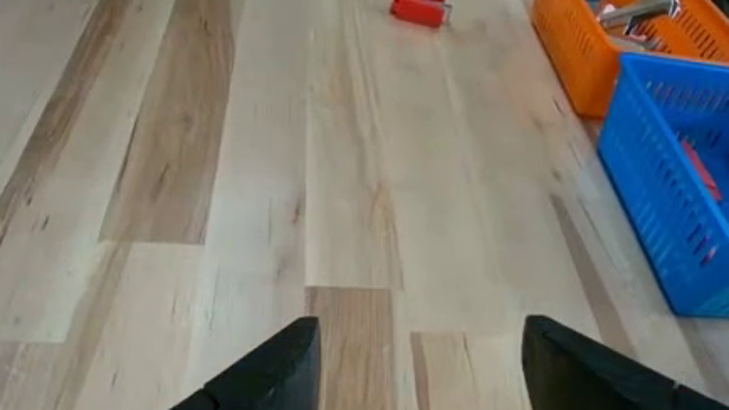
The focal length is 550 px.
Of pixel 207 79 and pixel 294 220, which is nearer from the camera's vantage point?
pixel 294 220

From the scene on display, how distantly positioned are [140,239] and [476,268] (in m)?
0.152

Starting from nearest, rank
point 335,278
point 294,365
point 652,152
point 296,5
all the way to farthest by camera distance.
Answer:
point 294,365 < point 335,278 < point 652,152 < point 296,5

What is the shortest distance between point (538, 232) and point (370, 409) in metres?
0.134

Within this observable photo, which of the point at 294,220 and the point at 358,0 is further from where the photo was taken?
the point at 358,0

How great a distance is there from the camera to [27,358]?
0.193 m

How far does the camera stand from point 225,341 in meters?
0.210

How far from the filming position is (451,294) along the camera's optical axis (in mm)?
243

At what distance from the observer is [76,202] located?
0.801 ft

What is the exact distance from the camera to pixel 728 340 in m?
0.250

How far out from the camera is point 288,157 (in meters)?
0.287

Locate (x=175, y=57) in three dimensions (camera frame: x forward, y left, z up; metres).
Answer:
(0.329, 0.111, 0.086)

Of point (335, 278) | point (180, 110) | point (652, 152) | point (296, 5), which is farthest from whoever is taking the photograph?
point (296, 5)

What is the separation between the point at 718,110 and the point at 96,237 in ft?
1.168

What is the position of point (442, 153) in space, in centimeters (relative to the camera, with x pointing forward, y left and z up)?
(31.1, -4.5, 2.9)

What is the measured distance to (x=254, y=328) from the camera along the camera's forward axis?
0.708 feet

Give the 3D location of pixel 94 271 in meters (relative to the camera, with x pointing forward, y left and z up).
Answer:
(0.222, 0.110, -0.027)

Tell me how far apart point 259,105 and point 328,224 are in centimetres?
9.3

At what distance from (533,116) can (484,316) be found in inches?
6.49

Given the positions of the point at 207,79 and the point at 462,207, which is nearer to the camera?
the point at 462,207

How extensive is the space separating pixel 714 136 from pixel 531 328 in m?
0.317

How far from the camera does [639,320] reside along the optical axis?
0.251m

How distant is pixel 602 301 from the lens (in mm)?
255
